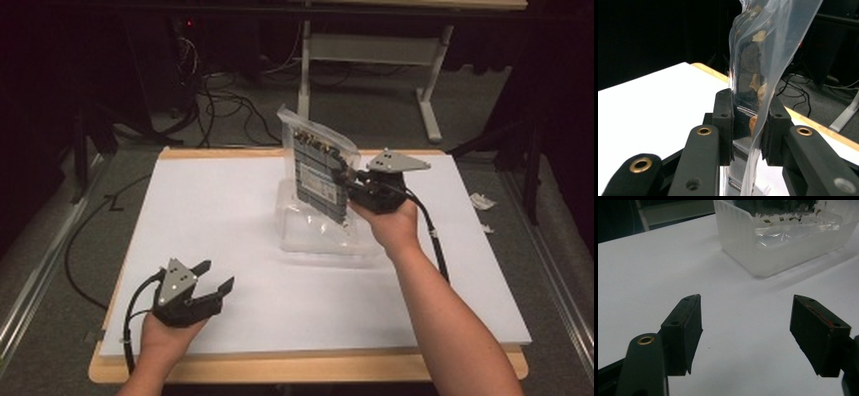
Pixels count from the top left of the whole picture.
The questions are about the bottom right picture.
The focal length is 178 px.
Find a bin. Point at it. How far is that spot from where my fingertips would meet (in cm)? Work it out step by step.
Where the fingertips would meet: pixel (744, 309), depth ≈ 11.4 cm
Bin: pixel (768, 249), depth ≈ 23.1 cm
Ahead = object depth - fingertip depth = 23.1 - 11.4 = 11.7 cm
Right of the fingertips ≈ 4.2 cm
Down from the fingertips ≈ -7.1 cm
Straight-line distance = sqrt(ahead^2 + right^2 + down^2) = sqrt(11.7^2 + 4.2^2 + (-7.1)^2) = 14.3 cm
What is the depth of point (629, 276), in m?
0.28
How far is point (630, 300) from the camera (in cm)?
24.2
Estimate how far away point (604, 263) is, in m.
0.31
